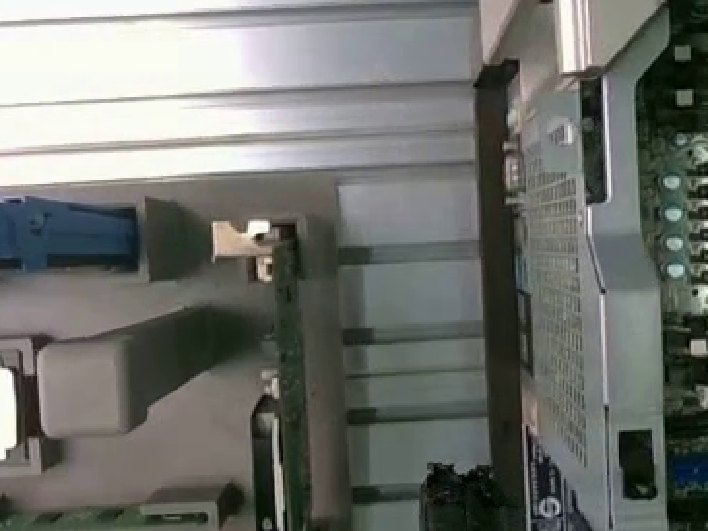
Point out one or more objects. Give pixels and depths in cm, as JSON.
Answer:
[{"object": "gpu", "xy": [288, 402], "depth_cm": 30.8}, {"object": "case wall", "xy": [553, 278], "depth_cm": 27.2}, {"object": "holder", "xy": [97, 374], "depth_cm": 23.8}]

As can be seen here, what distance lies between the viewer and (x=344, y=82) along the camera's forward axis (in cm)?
37.6

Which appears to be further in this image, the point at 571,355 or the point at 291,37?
the point at 291,37

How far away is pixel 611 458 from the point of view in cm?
20.8

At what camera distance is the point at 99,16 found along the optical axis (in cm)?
38.4

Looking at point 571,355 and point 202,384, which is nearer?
point 571,355

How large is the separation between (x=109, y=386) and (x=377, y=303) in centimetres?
16.6

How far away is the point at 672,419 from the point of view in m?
0.353

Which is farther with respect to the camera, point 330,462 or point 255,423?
point 330,462

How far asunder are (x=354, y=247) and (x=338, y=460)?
0.106 metres

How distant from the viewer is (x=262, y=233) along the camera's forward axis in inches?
10.14

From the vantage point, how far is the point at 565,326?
0.257 metres

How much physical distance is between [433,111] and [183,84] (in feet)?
0.404

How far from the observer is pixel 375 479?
0.382 meters

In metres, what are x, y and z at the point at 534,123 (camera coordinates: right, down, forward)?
(0.071, -0.056, 0.297)

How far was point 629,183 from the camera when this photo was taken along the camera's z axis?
0.220 m

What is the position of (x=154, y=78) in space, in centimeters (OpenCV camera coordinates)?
(-9.7, -9.1, 38.3)

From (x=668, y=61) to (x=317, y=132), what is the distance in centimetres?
16.9
